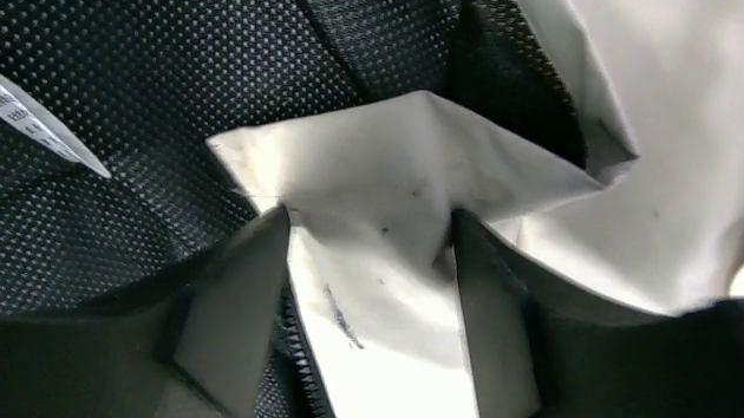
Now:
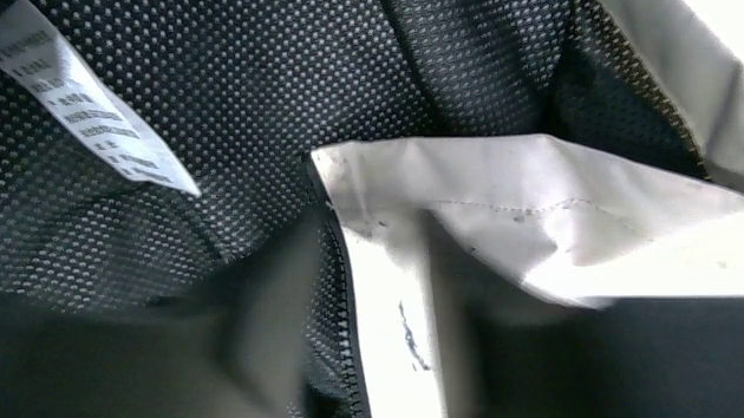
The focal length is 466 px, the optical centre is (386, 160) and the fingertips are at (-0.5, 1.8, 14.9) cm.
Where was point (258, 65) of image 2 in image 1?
[175, 42]
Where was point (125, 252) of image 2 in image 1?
[77, 233]
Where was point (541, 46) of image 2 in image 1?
out of view
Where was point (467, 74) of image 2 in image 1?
[373, 35]
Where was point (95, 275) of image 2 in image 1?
[48, 256]
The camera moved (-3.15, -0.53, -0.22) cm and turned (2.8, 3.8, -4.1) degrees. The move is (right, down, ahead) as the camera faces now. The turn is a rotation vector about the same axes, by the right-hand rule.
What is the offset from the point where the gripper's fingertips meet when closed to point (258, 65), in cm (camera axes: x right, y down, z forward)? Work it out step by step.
Same point in image 1: (175, 42)
Lens distortion: small
Without the rotation = (175, 42) rotated by (-2.8, -3.8, 4.1) degrees = (148, 46)
Shift in x = 148 − 258 = -110 px
Pixels from centre = 148 − 386 = -238 px
Depth = (focal length × move right − pixels from centre × move ahead) ÷ shift = (466 × (-3.15) − (-238) × (-0.22)) ÷ (-110) = (-1467.9 − 52.36) ÷ (-110) = -1520.26 ÷ (-110) = 13.8 cm
Right of the camera = (x − centre x) × depth ÷ focal length = (258 − 386) × 13.8 ÷ 466 = -3.8 cm
Down from the camera = (y − centre y) × depth ÷ focal length = (65 − 160) × 13.8 ÷ 466 = -2.8 cm
Offset = (right, down, depth) − fingertips = (-3.8, -2.8, 13.8) − (-0.5, 1.8, 14.9) = (-3.3, -4.6, -1.1) cm
Between the fingers? no
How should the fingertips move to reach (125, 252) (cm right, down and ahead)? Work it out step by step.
Same point in image 1: (77, 233)
Lens distortion: small
Without the rotation = (77, 233) rotated by (-2.8, -3.8, 4.1) degrees = (22, 236)
Shift in x = 22 − 125 = -103 px
Pixels from centre = 22 − 386 = -364 px
Depth = (focal length × move right − pixels from centre × move ahead) ÷ shift = (466 × (-3.15) − (-364) × (-0.22)) ÷ (-103) = (-1467.9 − 80.08) ÷ (-103) = -1547.98 ÷ (-103) = 15.0 cm
Right of the camera = (x − centre x) × depth ÷ focal length = (125 − 386) × 15.0 ÷ 466 = -8.4 cm
Down from the camera = (y − centre y) × depth ÷ focal length = (252 − 160) × 15.0 ÷ 466 = 3.0 cm
Offset = (right, down, depth) − fingertips = (-8.4, 3.0, 15.0) − (-0.5, 1.8, 14.9) = (-7.9, 1.2, 0.1) cm
Between the fingers? no
